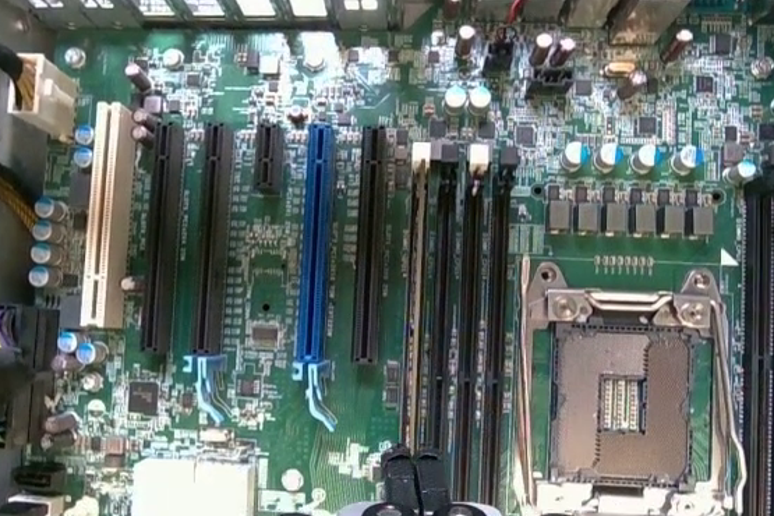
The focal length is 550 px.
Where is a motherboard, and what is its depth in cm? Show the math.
Position in the image: (451, 233)
Endpoints: (31, 274), (743, 278)
Size in the image = √((743 - 31)² + (278 - 274)²) = 712 px
Actual size ≈ 27.0 cm
Distance = focal length × actual size / size in the image = 550 × 27.0 / 712 = 20.9 cm
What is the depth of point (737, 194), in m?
0.203
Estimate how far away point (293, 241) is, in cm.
21.5
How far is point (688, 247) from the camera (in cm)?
20.3
